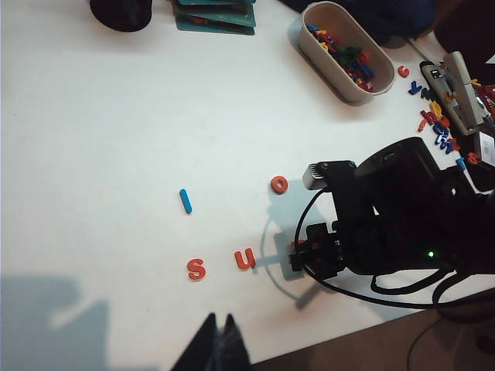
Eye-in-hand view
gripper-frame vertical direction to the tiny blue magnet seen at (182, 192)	Down
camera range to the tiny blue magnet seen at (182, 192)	17 inches
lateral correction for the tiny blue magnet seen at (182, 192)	Left
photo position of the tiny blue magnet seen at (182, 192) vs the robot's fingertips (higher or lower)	Higher
